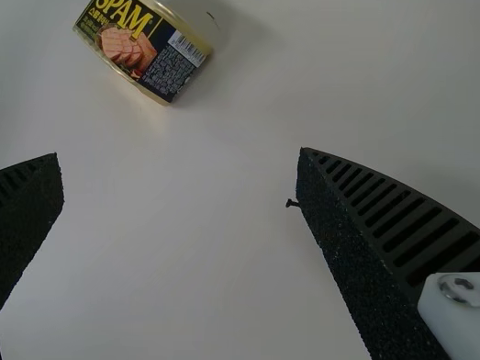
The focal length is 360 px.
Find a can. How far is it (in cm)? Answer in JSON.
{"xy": [139, 36], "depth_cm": 22.0}
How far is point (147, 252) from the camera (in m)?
0.23
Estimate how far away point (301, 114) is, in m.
0.21
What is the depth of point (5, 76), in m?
0.41
